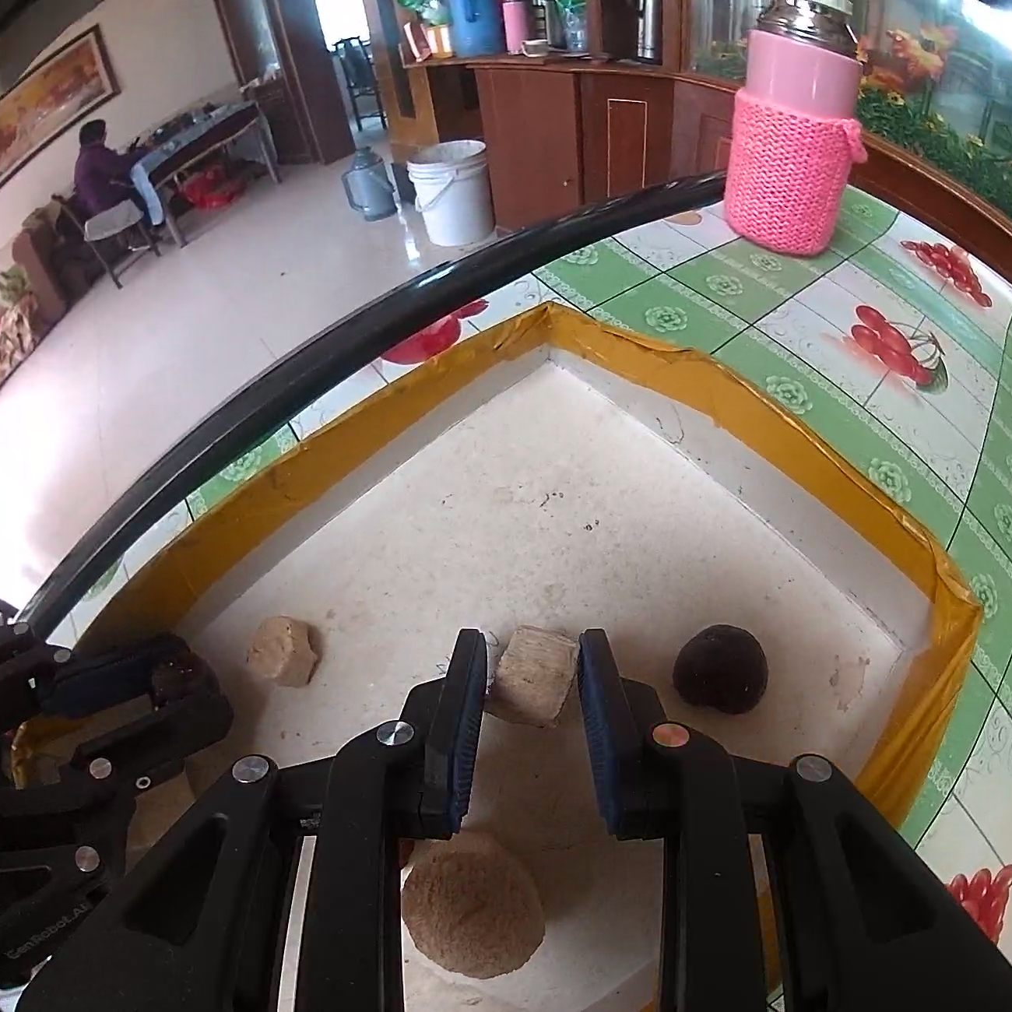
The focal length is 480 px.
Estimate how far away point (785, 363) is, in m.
0.19
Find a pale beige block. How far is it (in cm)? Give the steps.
Pixel: (534, 690)
Endpoints: (521, 724), (547, 629)
Apparent size = √((547 - 521)² + (724 - 629)²) = 98 px
True size ≈ 2.5 cm
Depth = focal length × true size / apparent size = 480 × 2.5 / 98 = 12.2 cm
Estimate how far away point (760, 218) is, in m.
0.22
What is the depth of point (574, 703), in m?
0.13
